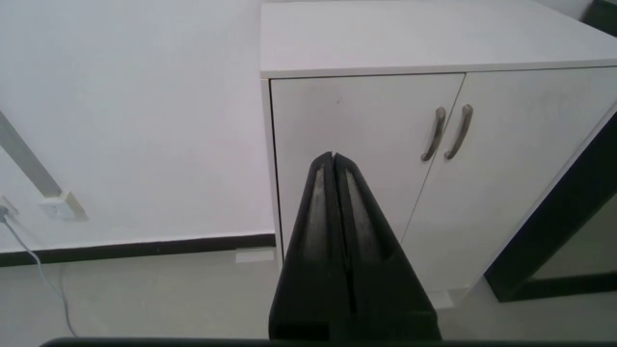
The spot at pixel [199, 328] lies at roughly 857 millimeters from the camera.
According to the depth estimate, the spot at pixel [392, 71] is 347 millimeters from the camera.
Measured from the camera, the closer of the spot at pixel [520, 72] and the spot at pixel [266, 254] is the spot at pixel [520, 72].
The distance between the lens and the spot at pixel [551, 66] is 376 millimeters.
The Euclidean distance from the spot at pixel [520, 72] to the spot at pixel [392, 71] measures 163 millimeters.
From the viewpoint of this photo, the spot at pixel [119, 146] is 701 millimeters away.
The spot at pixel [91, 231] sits 891 millimeters from the camera.
